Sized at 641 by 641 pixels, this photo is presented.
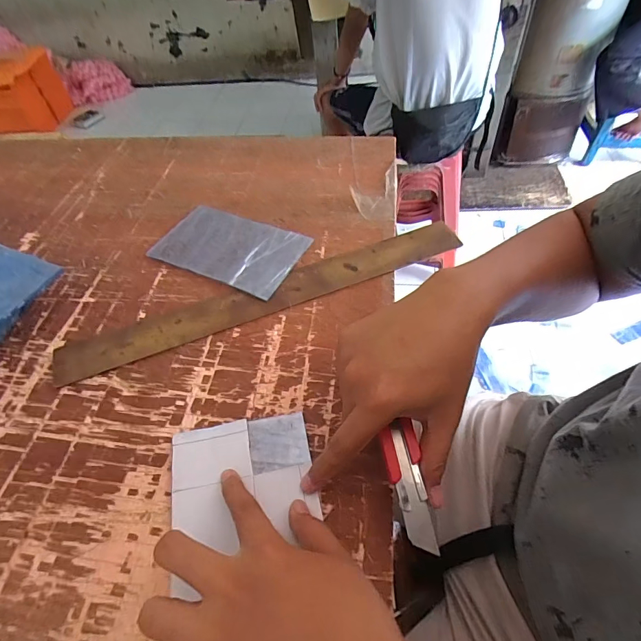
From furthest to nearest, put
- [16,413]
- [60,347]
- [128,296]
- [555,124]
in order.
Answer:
[555,124], [128,296], [60,347], [16,413]

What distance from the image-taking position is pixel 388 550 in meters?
0.275

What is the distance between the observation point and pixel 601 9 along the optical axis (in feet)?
5.413

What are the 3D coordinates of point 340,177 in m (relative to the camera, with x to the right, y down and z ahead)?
(0.028, -0.202, 0.559)

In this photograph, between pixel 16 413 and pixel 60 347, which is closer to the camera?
pixel 16 413

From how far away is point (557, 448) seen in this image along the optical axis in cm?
35.5

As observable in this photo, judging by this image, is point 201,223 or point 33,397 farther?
point 201,223

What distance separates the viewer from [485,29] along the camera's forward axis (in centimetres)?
100.7

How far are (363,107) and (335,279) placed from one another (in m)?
1.205

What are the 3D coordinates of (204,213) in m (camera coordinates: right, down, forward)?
(-0.151, -0.140, 0.518)

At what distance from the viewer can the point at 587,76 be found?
1.888 metres

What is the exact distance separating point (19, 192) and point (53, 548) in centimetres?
53.7

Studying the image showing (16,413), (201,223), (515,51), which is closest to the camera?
(16,413)

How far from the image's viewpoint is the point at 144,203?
1.782ft

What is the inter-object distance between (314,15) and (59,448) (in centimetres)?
151.9

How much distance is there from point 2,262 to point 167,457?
11.54 inches

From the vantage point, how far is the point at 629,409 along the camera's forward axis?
0.882ft

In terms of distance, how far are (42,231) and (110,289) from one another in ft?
0.562

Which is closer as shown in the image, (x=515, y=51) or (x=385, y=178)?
(x=385, y=178)

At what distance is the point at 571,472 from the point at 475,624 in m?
0.196

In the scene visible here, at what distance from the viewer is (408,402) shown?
0.843 ft

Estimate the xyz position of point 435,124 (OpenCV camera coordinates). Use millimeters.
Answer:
(317, -544, 1102)

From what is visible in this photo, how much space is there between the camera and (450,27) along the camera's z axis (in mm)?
1007
